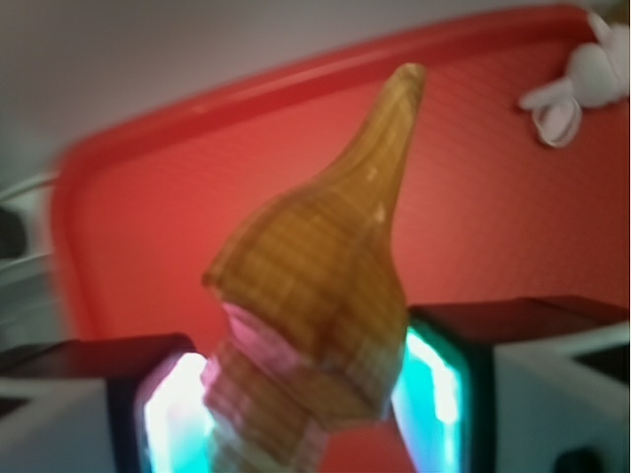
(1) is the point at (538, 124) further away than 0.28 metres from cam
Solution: Nope
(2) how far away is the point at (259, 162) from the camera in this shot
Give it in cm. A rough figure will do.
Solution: About 20 centimetres
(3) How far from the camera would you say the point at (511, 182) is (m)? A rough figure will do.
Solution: About 0.18 metres
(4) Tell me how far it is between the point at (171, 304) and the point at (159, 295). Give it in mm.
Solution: About 10 millimetres
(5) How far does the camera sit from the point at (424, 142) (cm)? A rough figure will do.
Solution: About 19 centimetres
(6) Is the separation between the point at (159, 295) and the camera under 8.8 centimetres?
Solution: Nope
